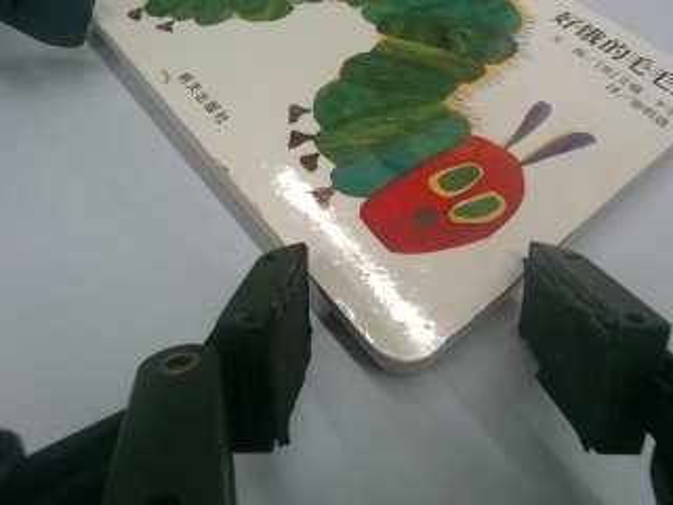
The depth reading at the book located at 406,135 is 11.8 centimetres.
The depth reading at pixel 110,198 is 14.2 centimetres.
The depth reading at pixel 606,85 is 12.5 centimetres.
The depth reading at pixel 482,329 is 9.7 centimetres.
